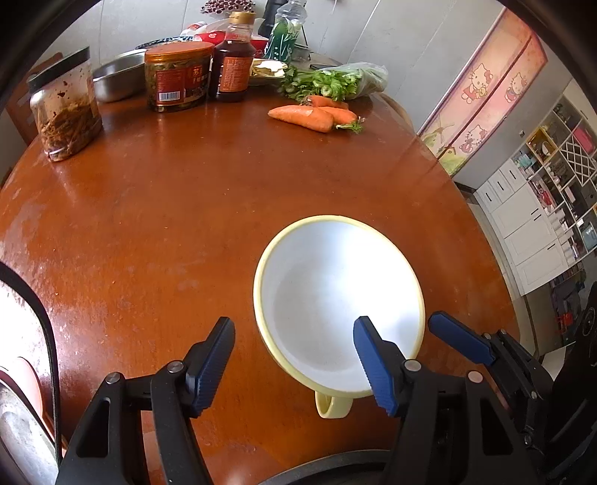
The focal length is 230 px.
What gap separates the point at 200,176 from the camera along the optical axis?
0.195 metres

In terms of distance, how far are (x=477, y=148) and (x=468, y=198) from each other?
0.884m

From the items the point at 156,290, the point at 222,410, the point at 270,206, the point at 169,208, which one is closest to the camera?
the point at 222,410

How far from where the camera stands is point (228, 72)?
226 mm

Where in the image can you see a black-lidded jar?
(65, 112)

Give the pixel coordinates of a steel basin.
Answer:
[118,78]

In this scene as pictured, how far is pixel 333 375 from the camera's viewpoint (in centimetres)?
12.9

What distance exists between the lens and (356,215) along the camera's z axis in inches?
8.91

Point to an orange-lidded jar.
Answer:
(179, 75)

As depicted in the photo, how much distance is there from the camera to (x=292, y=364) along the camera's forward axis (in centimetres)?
10.0

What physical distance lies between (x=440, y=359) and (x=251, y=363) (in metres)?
0.177

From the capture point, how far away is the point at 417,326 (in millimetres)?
131

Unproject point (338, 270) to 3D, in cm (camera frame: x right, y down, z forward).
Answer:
(3.2, 0.7, 16.8)

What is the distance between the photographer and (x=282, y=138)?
258 millimetres

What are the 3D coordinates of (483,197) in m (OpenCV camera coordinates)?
(2.418, -0.815, 2.145)

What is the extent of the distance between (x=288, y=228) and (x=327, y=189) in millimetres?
120

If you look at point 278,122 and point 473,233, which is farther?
point 473,233

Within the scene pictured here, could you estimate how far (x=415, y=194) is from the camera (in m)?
0.288

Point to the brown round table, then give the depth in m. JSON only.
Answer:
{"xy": [187, 209], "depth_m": 0.175}

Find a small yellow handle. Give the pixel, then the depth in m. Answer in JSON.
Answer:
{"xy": [332, 405], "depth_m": 0.101}

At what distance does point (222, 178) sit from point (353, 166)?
0.548ft

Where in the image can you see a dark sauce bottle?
[233, 63]
